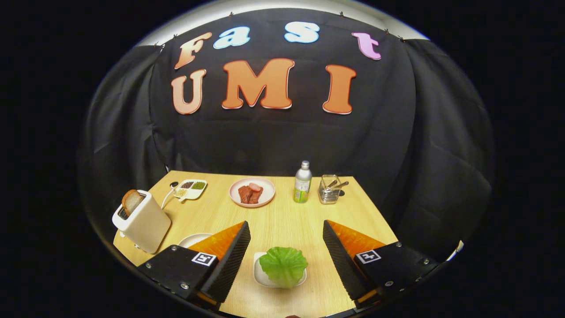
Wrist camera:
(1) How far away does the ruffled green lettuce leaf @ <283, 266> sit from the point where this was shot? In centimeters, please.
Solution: 22 centimeters or so.
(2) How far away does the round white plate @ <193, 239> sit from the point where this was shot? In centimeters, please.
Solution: 33 centimeters or so.
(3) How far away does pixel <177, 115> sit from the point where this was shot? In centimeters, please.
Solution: 74 centimeters or so.
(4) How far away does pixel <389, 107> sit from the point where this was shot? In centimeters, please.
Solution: 62 centimeters or so.
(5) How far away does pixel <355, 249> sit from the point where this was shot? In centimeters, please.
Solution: 8 centimeters or so.
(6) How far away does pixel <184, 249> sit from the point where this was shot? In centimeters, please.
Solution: 6 centimeters or so.
